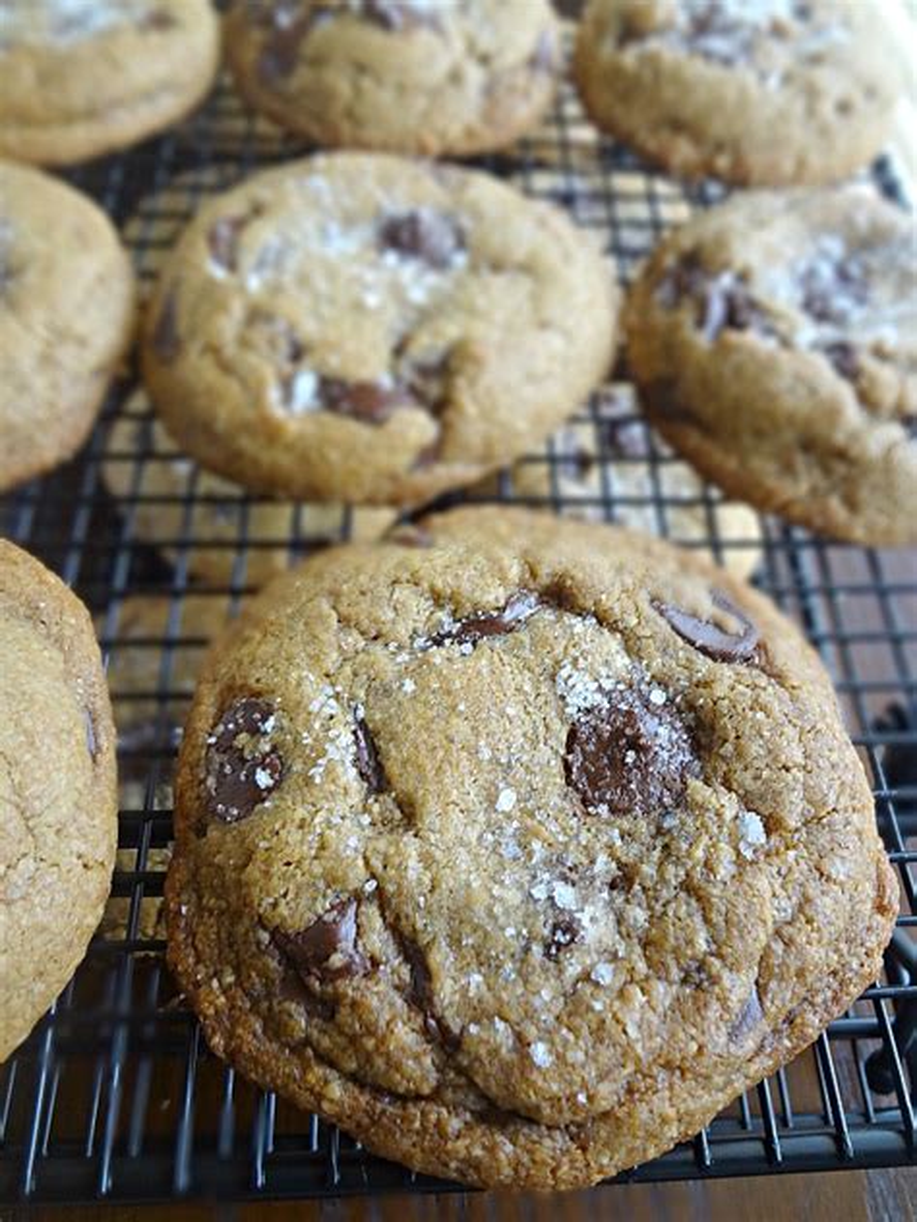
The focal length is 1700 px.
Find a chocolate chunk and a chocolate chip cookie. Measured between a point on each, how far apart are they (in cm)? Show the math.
Chocolate chunk: at (629, 756), depth: about 22.2 cm
Chocolate chip cookie: at (521, 845), depth: about 21.6 cm
Offset in the image plane: about 1.8 cm
Depth offset = 22.2 - 21.6 = 0.6 cm
Total distance = sqrt(offset in the image plane^2 + depth offset^2) = sqrt(1.8^2 + 0.6^2) = 1.9 cm
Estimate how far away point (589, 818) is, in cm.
21.8
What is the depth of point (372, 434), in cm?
27.8
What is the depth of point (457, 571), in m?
0.239
